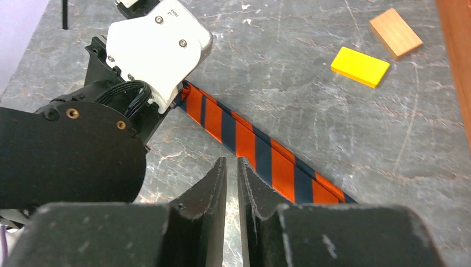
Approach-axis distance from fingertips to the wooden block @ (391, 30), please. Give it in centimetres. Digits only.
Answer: 15.4
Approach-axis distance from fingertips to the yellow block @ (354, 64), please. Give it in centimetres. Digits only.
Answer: 13.4
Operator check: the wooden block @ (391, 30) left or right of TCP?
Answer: right
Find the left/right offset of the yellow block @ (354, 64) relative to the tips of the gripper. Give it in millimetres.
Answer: 127 right
